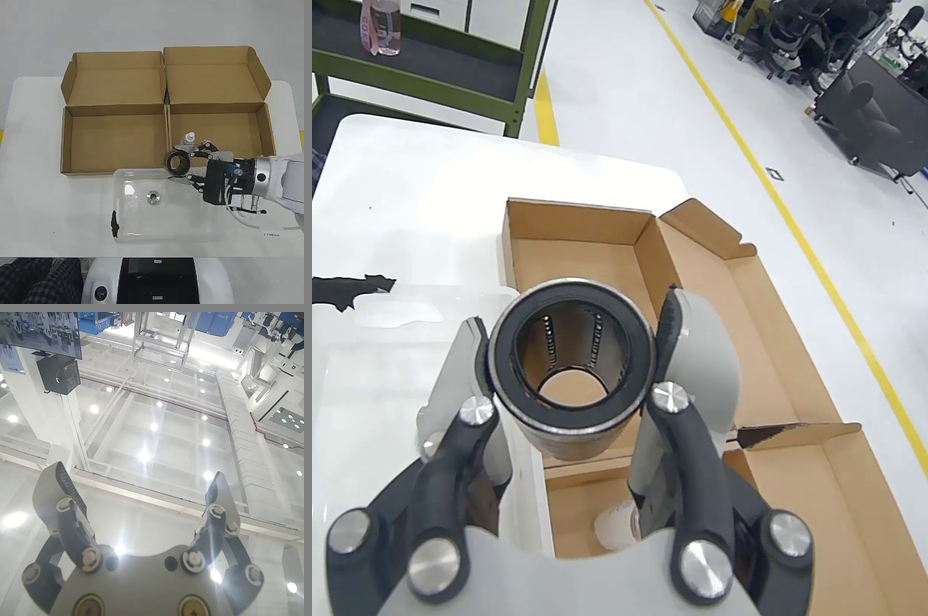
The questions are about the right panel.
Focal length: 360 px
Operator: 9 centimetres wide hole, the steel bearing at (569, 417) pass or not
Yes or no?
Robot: Yes.
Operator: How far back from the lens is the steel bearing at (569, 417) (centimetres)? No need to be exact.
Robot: 10
